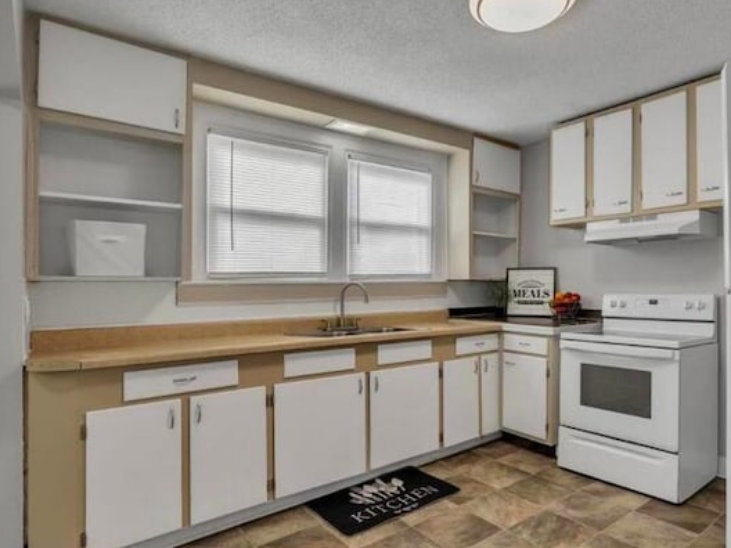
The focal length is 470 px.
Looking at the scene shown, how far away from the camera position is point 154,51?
241 cm

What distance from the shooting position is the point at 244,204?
3.00 metres

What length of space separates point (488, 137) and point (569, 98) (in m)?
0.88

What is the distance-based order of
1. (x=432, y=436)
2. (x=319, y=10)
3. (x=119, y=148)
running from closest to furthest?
1. (x=319, y=10)
2. (x=119, y=148)
3. (x=432, y=436)

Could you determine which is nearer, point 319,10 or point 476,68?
point 319,10

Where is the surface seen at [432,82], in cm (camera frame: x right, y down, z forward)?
(41, -118, 292)

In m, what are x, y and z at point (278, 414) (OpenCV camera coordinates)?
(-0.45, 0.74, 2.45)

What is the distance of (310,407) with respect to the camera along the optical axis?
257 centimetres

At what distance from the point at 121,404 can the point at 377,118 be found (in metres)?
2.39

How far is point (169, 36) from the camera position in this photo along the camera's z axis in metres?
2.36

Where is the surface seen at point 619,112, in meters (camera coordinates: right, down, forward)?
(1.73, -1.10, 3.25)

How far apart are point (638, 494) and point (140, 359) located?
2.83m

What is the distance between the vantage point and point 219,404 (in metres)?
2.25

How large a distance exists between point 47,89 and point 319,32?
1.27 m

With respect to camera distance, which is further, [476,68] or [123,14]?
[476,68]

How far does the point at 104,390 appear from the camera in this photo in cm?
198

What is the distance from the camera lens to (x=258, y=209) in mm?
3059

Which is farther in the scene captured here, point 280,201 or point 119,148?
point 280,201

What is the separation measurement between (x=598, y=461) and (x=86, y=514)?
2.81 m

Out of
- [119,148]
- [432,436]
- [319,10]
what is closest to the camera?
[319,10]

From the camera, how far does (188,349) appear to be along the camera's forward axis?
2.21 meters

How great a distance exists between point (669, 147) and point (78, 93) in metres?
3.35

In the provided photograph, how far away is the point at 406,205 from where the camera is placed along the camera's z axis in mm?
3842
